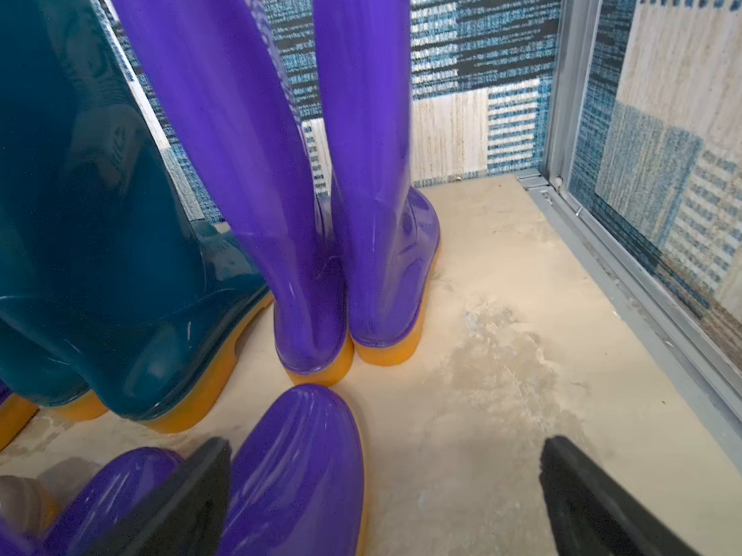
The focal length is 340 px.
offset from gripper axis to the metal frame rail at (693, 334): 271 millimetres to the right / 96 millimetres down.
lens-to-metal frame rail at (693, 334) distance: 301 millimetres.
